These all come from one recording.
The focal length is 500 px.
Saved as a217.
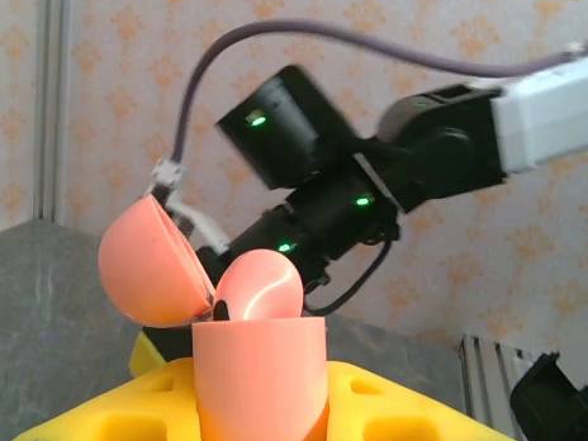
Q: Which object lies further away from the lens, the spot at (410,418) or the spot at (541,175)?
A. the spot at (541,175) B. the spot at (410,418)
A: A
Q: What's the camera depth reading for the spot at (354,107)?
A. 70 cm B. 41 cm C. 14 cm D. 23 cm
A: A
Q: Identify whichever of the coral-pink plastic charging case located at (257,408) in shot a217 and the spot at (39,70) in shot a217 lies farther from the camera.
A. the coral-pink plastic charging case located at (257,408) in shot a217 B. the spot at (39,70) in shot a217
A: B
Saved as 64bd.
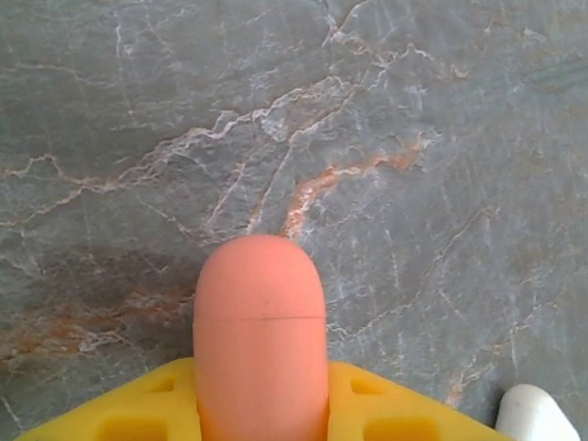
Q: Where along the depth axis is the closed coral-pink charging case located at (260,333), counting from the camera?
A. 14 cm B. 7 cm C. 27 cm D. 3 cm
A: B
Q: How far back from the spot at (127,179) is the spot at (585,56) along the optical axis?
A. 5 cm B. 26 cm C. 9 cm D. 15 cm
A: B
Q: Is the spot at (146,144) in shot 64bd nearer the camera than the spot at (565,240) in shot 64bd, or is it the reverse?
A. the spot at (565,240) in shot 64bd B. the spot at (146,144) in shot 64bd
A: B
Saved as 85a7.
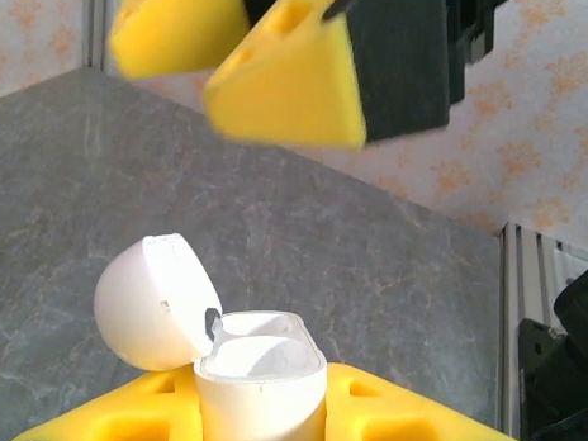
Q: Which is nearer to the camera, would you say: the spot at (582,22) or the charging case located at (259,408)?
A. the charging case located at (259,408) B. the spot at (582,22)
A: A
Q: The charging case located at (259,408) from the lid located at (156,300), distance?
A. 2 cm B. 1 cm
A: A
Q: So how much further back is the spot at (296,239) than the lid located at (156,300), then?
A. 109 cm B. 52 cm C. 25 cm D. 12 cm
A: B
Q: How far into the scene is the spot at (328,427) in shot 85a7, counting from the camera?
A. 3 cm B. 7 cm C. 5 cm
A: B
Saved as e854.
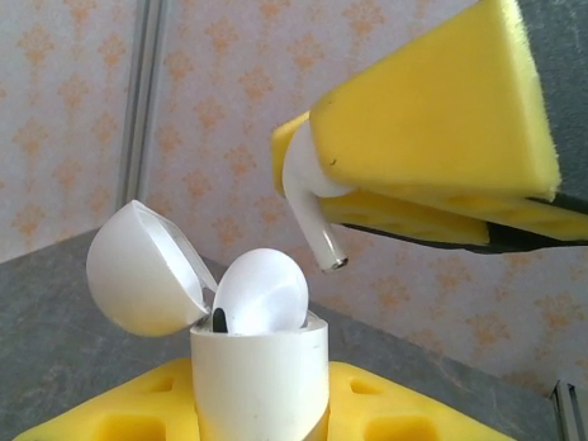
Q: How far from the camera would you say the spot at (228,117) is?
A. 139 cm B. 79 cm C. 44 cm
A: B
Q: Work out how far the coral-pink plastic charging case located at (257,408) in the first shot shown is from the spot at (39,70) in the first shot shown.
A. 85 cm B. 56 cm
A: A
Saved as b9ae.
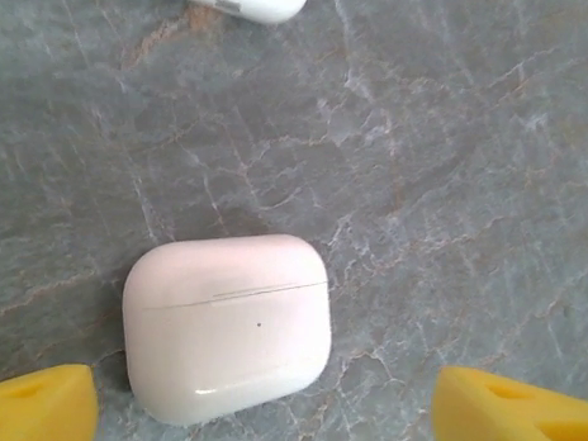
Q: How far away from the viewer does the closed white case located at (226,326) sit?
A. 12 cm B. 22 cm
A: A
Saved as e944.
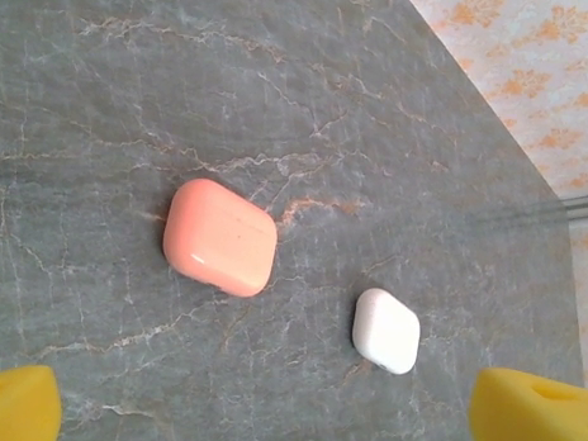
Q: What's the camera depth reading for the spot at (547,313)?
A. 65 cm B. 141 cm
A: A
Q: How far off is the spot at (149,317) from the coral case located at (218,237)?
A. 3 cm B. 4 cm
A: B
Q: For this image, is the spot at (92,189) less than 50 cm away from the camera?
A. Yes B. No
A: A
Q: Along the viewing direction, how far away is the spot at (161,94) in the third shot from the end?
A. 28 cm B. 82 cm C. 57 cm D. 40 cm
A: B
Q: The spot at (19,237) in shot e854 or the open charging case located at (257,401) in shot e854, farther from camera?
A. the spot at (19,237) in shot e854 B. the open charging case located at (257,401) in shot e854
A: A
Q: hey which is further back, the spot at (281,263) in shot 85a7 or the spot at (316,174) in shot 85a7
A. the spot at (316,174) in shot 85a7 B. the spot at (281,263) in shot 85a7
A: A
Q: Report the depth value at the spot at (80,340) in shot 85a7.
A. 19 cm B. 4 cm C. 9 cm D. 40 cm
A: D
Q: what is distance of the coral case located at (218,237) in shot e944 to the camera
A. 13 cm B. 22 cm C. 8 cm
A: B
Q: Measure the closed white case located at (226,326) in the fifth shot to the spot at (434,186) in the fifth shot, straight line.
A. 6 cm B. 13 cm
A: B
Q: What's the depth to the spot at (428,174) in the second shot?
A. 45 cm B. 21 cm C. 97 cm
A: B
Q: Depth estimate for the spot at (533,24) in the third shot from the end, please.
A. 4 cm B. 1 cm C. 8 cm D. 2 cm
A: C
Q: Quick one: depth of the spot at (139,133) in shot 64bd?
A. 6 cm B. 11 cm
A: B
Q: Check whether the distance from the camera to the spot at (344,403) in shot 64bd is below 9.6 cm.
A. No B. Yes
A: B
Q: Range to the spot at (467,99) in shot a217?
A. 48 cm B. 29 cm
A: B
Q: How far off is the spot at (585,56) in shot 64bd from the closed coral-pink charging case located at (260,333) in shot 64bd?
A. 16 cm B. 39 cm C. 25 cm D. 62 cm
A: B
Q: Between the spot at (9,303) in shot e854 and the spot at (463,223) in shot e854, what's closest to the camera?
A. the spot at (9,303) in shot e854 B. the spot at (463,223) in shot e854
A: B
